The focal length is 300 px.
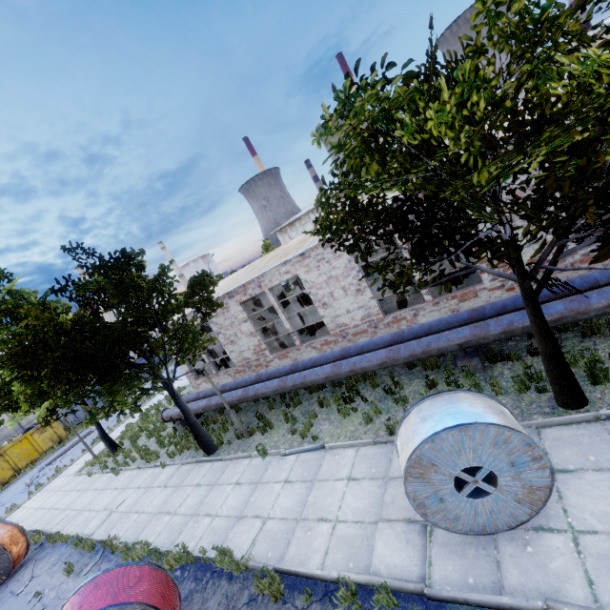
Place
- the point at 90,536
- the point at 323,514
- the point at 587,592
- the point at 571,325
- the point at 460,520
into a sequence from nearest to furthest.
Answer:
the point at 587,592 → the point at 460,520 → the point at 323,514 → the point at 571,325 → the point at 90,536

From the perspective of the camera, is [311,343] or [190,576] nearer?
[190,576]

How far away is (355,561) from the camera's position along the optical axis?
5465 millimetres

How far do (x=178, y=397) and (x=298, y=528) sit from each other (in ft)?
22.0

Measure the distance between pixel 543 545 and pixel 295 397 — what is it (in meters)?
8.96

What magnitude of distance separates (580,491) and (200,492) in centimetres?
976

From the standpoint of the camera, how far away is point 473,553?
4.70 m

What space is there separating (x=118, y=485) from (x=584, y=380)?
17101 millimetres

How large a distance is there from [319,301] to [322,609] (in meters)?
9.66

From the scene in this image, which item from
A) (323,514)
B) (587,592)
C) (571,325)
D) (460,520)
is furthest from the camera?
(571,325)

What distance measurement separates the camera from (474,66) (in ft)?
12.6

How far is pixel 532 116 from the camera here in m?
4.10

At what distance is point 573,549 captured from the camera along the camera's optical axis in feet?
13.7

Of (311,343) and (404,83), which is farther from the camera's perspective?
(311,343)

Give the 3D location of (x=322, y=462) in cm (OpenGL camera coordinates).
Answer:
(48, -425, -823)

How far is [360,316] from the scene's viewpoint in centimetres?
1272

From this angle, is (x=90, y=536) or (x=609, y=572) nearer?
(x=609, y=572)

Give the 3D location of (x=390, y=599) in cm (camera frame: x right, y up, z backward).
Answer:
(127, -441, -455)

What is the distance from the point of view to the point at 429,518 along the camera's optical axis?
4.86 metres

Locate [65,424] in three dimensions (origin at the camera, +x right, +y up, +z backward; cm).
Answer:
(-2736, -1365, -3481)

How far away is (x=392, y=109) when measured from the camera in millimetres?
3451

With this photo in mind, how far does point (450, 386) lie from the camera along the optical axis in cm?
818

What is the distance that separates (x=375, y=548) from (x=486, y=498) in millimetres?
2243
